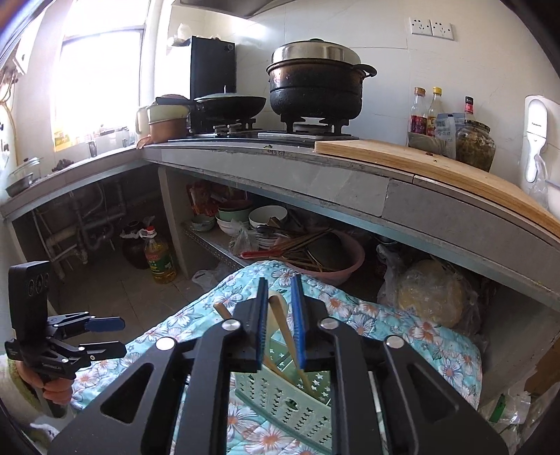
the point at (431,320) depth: 34.8 centimeters.
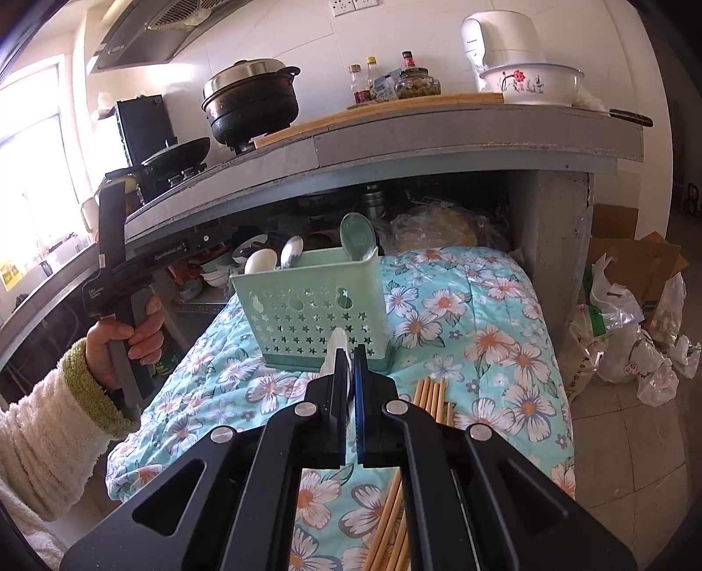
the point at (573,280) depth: 43.5 centimeters.
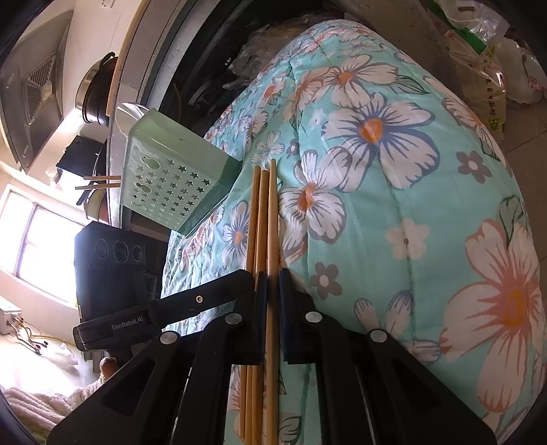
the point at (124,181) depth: 24.6 centimeters.
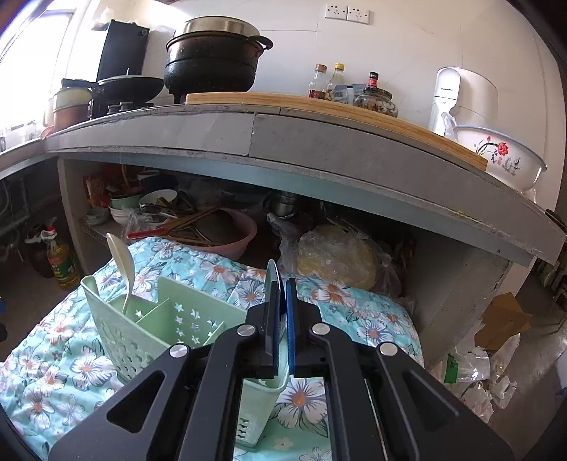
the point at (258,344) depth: 7.7 centimeters.
